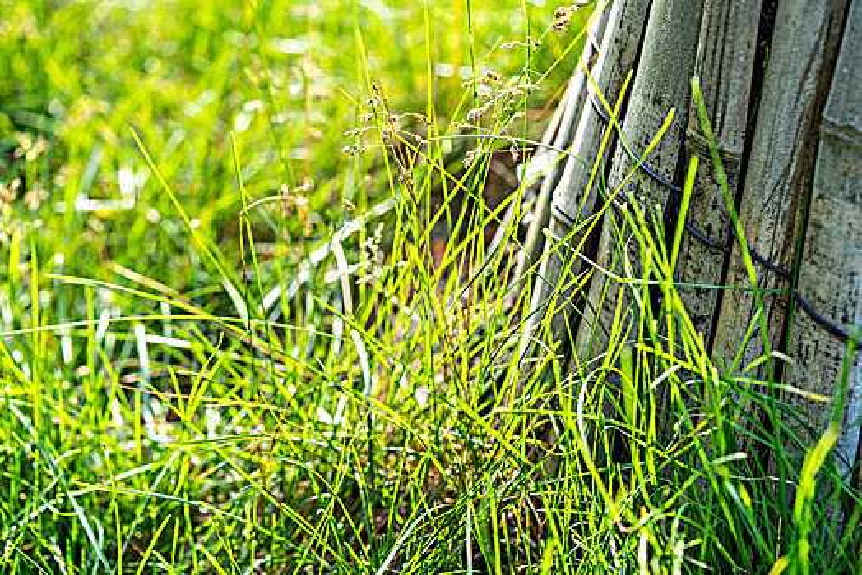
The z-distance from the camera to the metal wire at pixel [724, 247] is 842 millimetres.
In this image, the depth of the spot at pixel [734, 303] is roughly 853 millimetres.
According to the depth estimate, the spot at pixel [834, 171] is 776 millimetres from the camera.
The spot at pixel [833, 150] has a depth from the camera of 773 millimetres.
